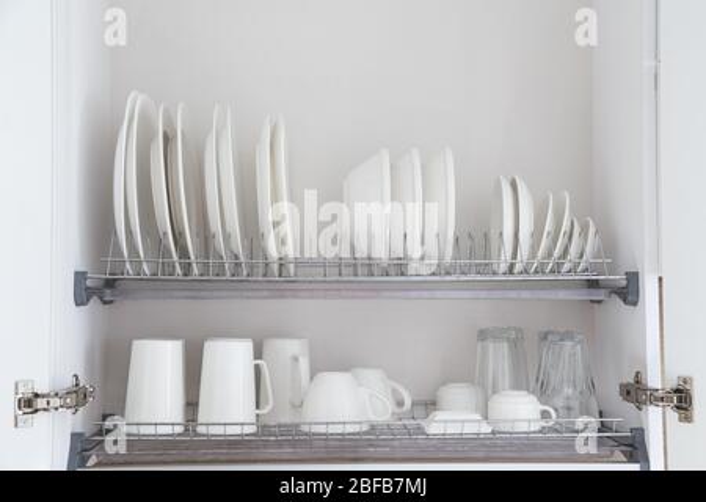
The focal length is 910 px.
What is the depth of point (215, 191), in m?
1.451
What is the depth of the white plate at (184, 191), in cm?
155.1
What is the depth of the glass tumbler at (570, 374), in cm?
152.1
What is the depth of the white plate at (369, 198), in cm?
148.8
